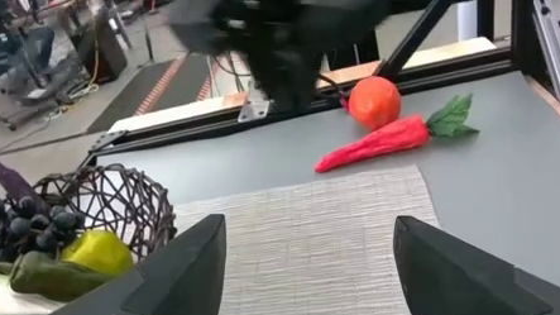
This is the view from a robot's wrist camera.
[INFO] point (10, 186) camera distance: 42.9 centimeters
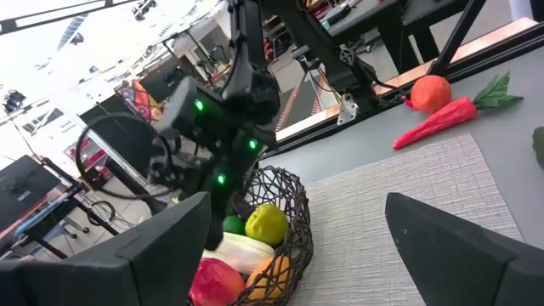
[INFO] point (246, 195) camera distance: 59.5 centimeters
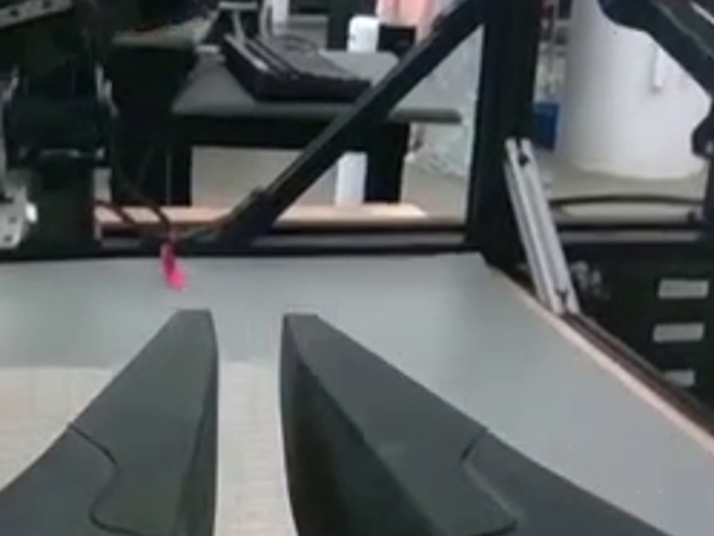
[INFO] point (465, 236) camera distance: 67.3 centimeters
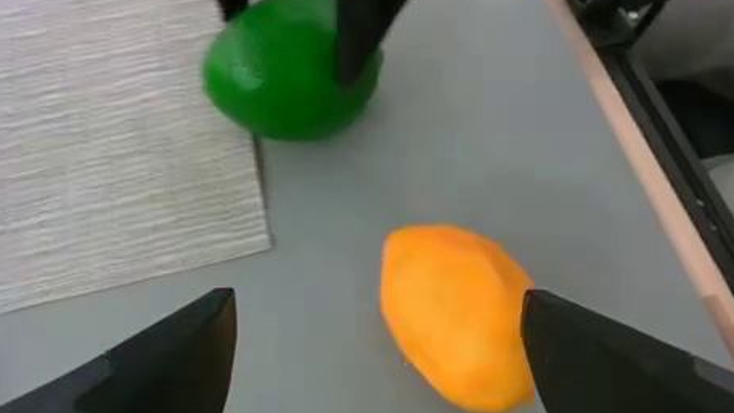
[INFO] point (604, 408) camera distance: 8.0 centimeters
